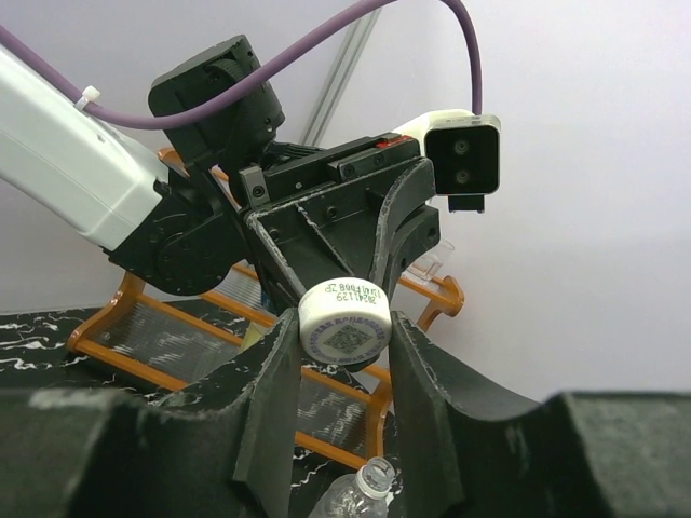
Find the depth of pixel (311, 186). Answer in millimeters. The range from the camera to pixel (311, 186) is 207 millimetres.
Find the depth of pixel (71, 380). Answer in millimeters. The range from the camera to pixel (71, 380) is 564 millimetres.
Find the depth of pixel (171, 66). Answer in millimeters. The range from the camera to pixel (171, 66) is 643 millimetres.
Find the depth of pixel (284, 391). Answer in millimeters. The range from the camera to pixel (284, 391) is 105 millimetres.
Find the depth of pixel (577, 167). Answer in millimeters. The range from the camera to pixel (577, 167) is 641 millimetres.
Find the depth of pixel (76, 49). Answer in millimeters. The range from the camera to pixel (76, 49) is 547 millimetres.
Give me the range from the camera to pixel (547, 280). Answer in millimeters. Seen from the camera, pixel (547, 280) lies at a depth of 671 millimetres.
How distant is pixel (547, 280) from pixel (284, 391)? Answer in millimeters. A straight line from pixel (284, 391) to pixel (547, 280) would be 656 millimetres long.
